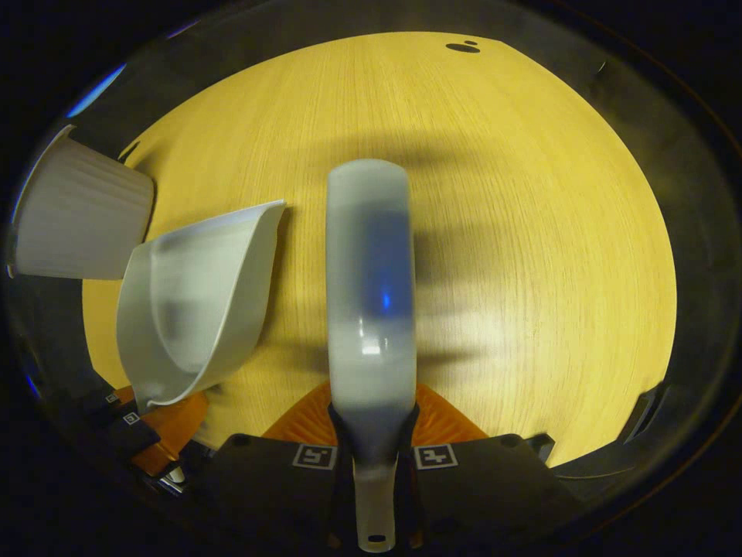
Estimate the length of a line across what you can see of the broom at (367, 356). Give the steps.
Real span ≈ 3.5 cm
Edge pixels: (328, 358), (416, 354)
Span in pixels = √((416 − 328)² + (358 − 354)²) = 88 px
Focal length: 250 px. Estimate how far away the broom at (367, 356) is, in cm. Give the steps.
Distance from the camera = focal length × real span ÷ span in pixels = 250 × 3.5 ÷ 88 = 9.9 cm
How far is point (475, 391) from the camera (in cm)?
15.3
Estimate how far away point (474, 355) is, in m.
0.152
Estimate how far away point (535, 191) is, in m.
0.138
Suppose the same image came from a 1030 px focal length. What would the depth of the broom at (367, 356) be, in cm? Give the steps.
Distance from the camera = focal length × real span ÷ span in pixels = 1030 × 3.5 ÷ 88 = 41.0 cm
